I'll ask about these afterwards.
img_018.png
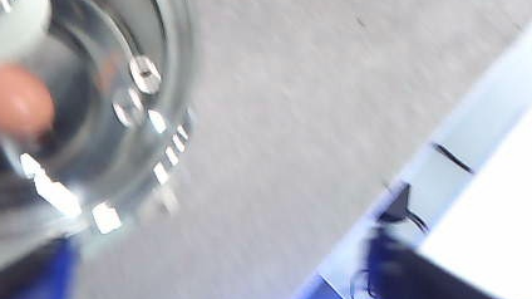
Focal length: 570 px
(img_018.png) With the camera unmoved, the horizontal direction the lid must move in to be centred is right.
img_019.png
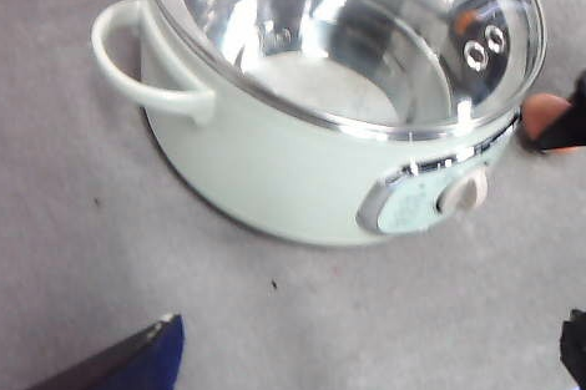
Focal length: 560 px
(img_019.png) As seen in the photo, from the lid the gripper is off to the left.
